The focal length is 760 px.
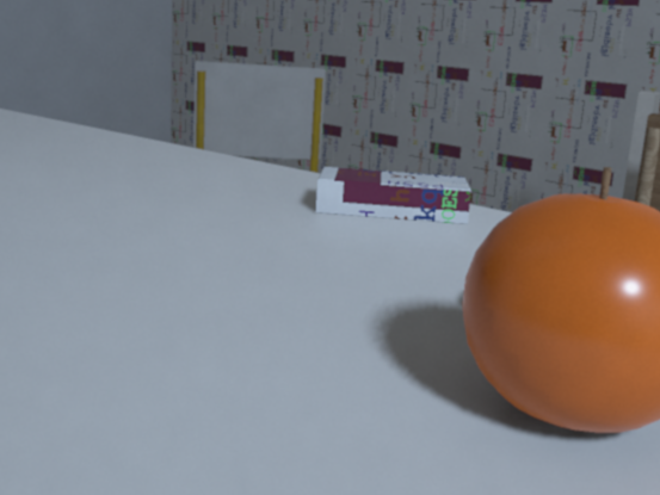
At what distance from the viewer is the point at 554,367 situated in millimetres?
222

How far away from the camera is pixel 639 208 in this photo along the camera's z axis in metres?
0.238

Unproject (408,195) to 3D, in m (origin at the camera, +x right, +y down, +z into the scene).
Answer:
(0.052, -0.035, 0.505)

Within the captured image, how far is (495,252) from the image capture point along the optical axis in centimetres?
24.0

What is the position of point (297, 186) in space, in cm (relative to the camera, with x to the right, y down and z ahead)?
(-2.5, -4.7, 59.2)

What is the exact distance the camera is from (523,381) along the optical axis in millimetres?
231

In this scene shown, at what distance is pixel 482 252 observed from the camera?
0.815ft

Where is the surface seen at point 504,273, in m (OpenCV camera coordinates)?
(0.053, 0.008, 0.233)

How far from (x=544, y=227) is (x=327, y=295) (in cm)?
14.9

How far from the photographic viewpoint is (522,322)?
0.225m

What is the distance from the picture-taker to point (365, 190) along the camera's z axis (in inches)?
19.94

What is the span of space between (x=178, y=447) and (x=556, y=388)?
0.113 m

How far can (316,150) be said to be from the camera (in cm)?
253.8

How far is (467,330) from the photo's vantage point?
0.833ft
